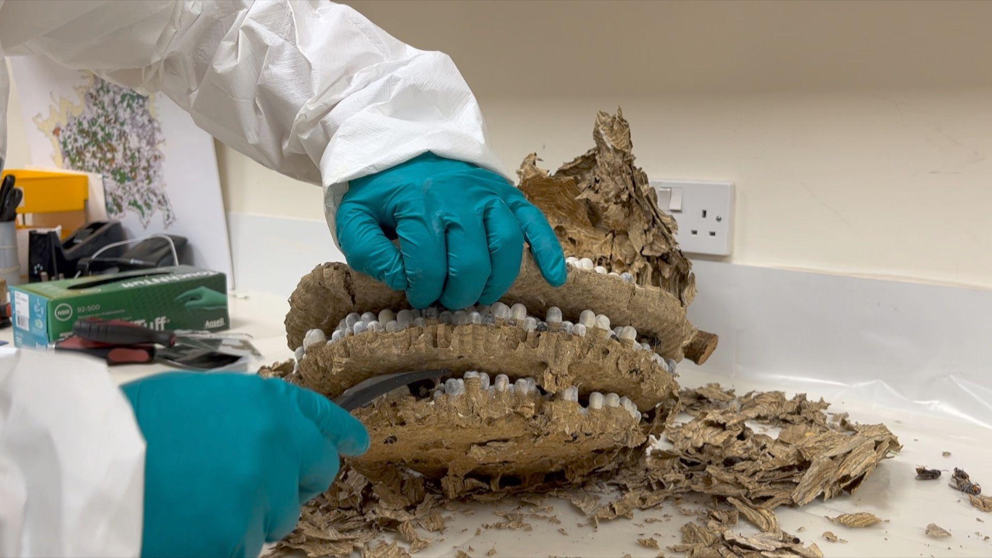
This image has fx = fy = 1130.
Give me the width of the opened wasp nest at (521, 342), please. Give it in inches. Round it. 10 inches
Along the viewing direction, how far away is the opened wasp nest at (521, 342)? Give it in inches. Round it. 26 inches
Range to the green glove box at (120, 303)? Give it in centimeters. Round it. 115 centimeters
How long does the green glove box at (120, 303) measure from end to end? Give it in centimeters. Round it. 22 centimeters
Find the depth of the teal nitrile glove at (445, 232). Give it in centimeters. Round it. 69 centimeters
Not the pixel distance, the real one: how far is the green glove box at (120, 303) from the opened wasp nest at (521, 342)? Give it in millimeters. 630 millimeters
